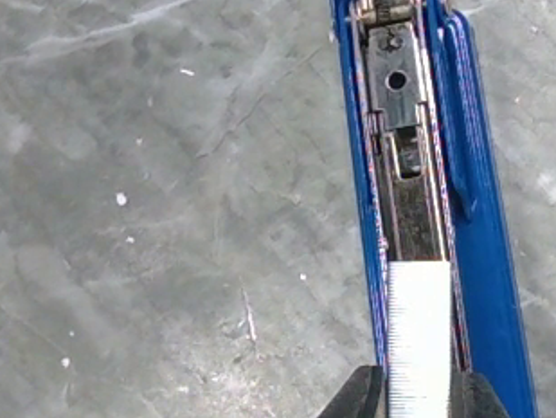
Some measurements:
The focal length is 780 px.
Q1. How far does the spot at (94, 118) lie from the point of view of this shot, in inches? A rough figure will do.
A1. About 9 inches

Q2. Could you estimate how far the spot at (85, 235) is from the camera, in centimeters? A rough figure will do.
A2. About 22 centimeters

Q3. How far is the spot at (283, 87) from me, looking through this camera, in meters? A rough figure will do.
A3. About 0.20 meters

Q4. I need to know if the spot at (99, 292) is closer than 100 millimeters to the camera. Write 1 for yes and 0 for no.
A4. 0

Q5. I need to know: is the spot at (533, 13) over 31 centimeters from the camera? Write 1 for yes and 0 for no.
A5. 0

